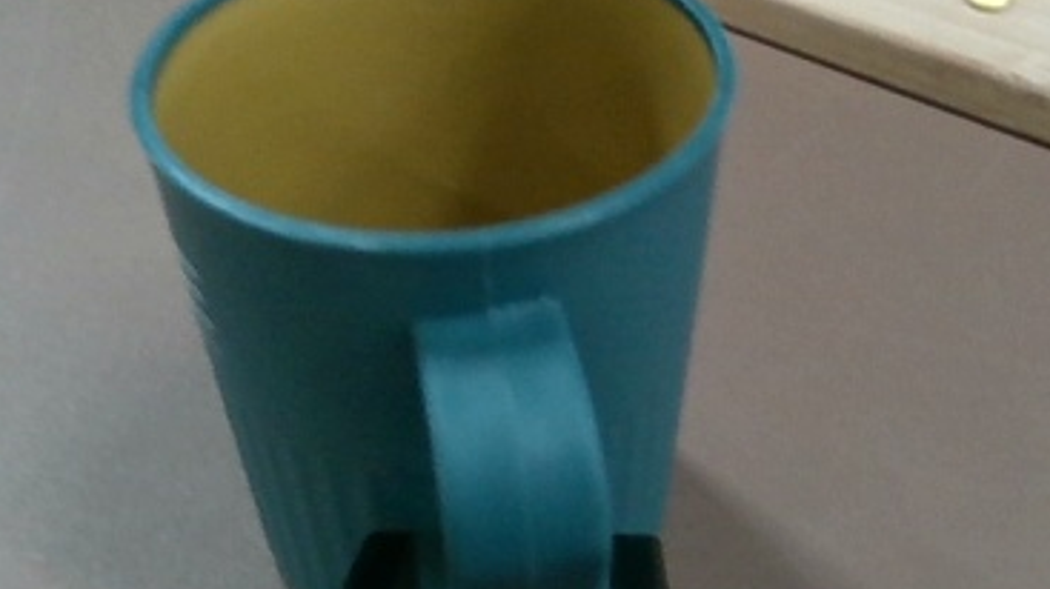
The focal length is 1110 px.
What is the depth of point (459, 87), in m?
0.186
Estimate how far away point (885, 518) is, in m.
0.211
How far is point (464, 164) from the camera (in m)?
0.195
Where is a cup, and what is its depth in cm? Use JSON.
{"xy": [433, 144], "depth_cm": 19.3}
